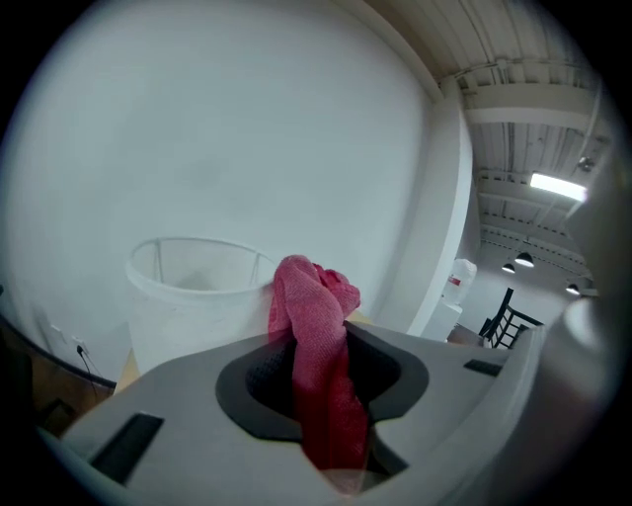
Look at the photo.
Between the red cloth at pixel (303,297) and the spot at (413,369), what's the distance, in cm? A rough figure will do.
7
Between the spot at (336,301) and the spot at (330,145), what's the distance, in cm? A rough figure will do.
64
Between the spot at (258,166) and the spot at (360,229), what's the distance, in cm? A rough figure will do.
54
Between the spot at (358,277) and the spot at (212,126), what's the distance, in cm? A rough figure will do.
94
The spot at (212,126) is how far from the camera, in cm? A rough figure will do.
34
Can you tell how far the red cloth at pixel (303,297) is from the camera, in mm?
91
